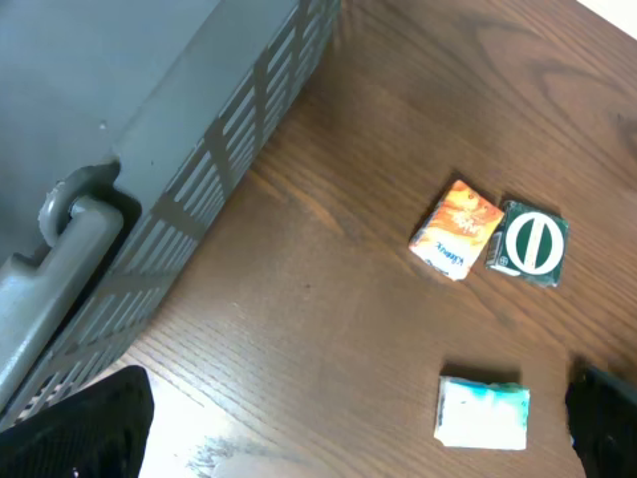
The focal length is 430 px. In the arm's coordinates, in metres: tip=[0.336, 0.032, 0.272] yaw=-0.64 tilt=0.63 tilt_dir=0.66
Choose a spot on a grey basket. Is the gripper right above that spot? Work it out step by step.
Grey basket: at (207, 110)
Spot straight below the gripper: (292, 328)
Gap right in the picture ≈ -0.048 m
Gap up in the picture ≈ 0.099 m
Picture right, in the arm's axes = (cos(yaw), sin(yaw)) = (cos(-0.64), sin(-0.64)) = (0.802, -0.597)
Picture up, in the arm's axes = (-sin(yaw), cos(yaw)) = (0.597, 0.802)
Move = gap right * picture right + gap up * picture up = -0.048 * (0.802, -0.597) + 0.099 * (0.597, 0.802) = (0.021, 0.108) m
New position = tip + move = (0.336, 0.032) + (0.021, 0.108) = (0.357, 0.140) m
Length of the move = sqrt(0.021^2 + 0.108^2) = 0.110 m
Lined up (within 0.02 m)? 0.110 >= 0.02, so no
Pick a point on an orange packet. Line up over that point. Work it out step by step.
Orange packet: at (451, 238)
Spot straight below the gripper: (292, 328)
Gap right in the picture ≈ 0.131 m
Gap up in the picture ≈ 0.078 m
Picture right, in the arm's axes = (cos(yaw), sin(yaw)) = (cos(-0.64), sin(-0.64)) = (0.802, -0.597)
Picture up, in the arm's axes = (-sin(yaw), cos(yaw)) = (0.597, 0.802)
Move = gap right * picture right + gap up * picture up = 0.131 * (0.802, -0.597) + 0.078 * (0.597, 0.802) = (0.152, -0.016) m
New position = tip + move = (0.336, 0.032) + (0.152, -0.016) = (0.488, 0.016) m
Length of the move = sqrt(0.152^2 + (-0.016)^2) = 0.153 m
Already lined up (within 0.02 m)? 0.153 >= 0.02, so no
